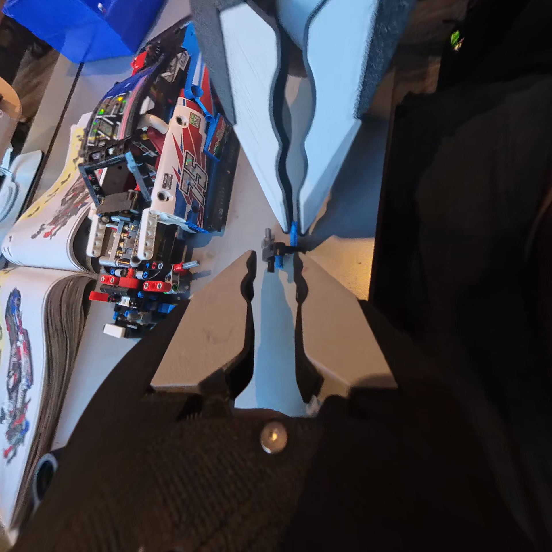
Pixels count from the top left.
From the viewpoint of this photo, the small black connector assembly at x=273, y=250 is 5.9 inches away.
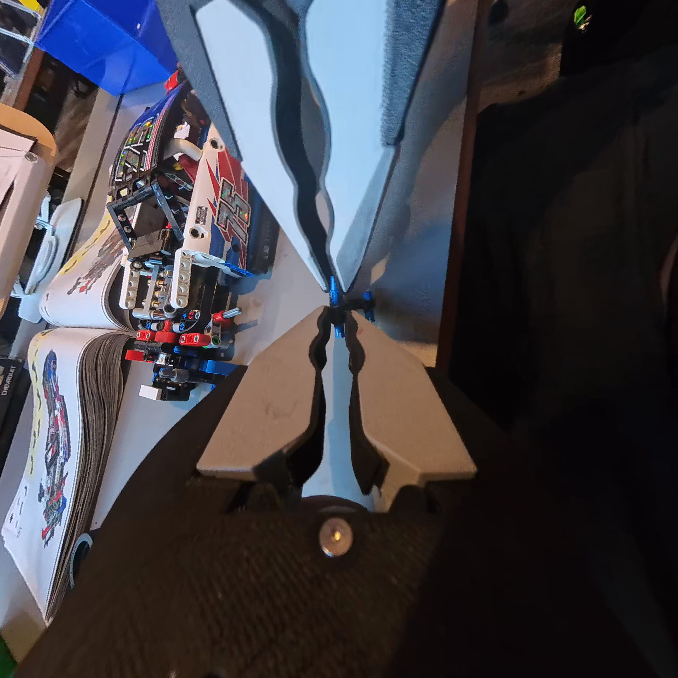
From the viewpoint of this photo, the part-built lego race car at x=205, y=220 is 7.0 inches away.
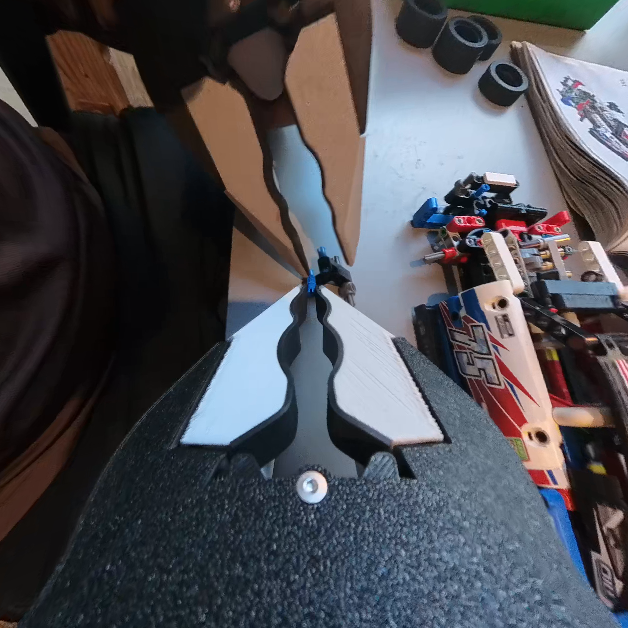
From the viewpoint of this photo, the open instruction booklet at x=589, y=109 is 10.4 inches away.
